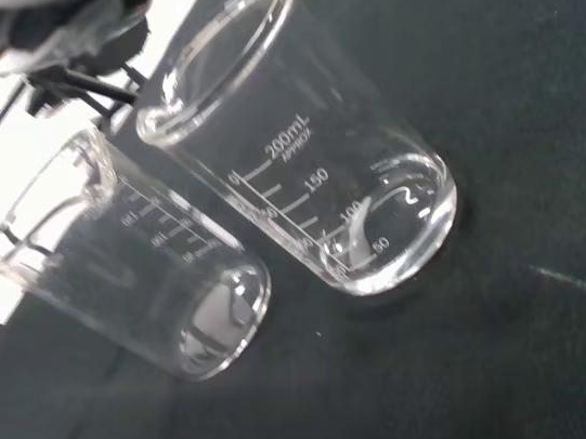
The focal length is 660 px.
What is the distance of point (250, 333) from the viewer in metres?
0.279

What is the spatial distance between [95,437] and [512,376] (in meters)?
0.222

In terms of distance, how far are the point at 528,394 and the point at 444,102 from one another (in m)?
0.142

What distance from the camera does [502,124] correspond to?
24.2 cm

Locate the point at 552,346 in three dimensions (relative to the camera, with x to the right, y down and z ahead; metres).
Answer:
(0.069, 0.034, 0.174)

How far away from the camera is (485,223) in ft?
0.715

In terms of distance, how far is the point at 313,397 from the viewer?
230mm

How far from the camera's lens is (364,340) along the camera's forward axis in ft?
0.745

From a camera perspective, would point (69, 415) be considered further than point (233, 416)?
Yes

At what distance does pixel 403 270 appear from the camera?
23.0 cm

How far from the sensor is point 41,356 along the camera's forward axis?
0.442 m

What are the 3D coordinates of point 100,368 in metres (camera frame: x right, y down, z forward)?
(-0.105, 0.082, 0.367)

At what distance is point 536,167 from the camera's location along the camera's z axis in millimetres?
217

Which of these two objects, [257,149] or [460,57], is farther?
[460,57]

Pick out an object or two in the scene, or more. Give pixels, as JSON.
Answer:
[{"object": "larger-looking beaker", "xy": [295, 184]}]

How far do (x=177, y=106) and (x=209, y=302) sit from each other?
0.365ft

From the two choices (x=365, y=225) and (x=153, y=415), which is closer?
(x=365, y=225)

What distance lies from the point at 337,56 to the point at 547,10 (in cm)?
10.8
